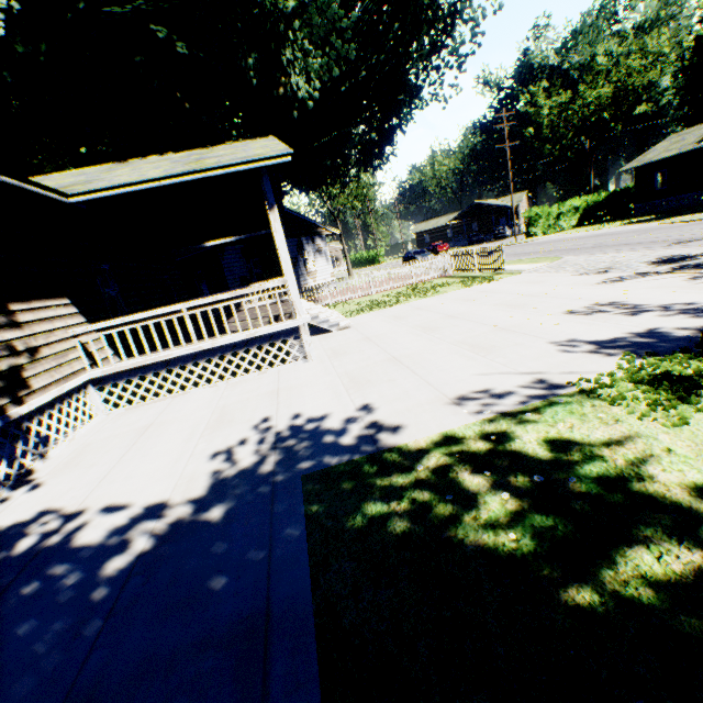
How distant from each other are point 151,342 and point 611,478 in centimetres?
1244

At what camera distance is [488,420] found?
13.8 feet

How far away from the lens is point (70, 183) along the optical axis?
8094 mm

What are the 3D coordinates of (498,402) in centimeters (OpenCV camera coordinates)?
(190, 66, 455)

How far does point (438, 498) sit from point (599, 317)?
19.5 ft

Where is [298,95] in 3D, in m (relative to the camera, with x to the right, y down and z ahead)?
(-1.84, -8.86, 12.14)

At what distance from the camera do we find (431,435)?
415cm

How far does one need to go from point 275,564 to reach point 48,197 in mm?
7208

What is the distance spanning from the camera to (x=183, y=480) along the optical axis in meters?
4.44

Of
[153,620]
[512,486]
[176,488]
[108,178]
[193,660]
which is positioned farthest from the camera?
[108,178]

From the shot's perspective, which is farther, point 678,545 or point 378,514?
point 378,514

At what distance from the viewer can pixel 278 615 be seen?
7.82ft

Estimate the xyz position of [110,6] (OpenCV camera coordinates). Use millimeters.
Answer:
(-7347, -10527, 10711)

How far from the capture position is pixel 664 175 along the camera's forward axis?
34.7 m

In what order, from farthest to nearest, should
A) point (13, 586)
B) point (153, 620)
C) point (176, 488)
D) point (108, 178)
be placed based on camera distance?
1. point (108, 178)
2. point (176, 488)
3. point (13, 586)
4. point (153, 620)

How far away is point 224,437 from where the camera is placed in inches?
214

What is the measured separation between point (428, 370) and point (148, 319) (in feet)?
33.3

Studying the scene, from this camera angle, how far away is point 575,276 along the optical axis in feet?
38.2

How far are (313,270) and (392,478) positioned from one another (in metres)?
24.5

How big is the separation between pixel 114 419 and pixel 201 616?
263 inches

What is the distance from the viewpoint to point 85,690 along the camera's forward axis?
220cm

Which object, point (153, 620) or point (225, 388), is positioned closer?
point (153, 620)

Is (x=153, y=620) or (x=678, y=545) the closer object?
(x=678, y=545)
